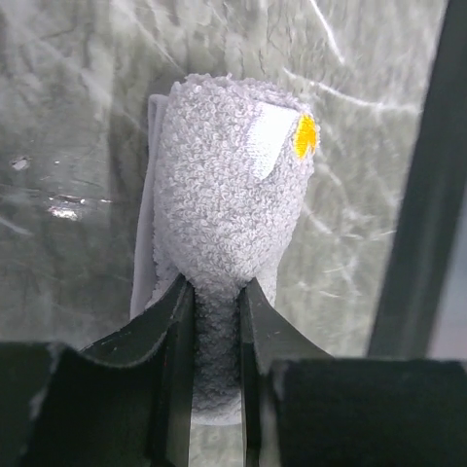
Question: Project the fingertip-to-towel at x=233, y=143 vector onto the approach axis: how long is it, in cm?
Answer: Roughly 1.4 centimeters ahead of the tips.

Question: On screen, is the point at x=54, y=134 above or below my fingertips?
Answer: In the photo, the point at x=54, y=134 is above the fingertips.

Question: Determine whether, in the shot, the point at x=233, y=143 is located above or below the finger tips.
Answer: In the shot, the point at x=233, y=143 is above the finger tips.

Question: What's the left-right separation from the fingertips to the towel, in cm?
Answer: Should be 0.5 centimeters to the right.

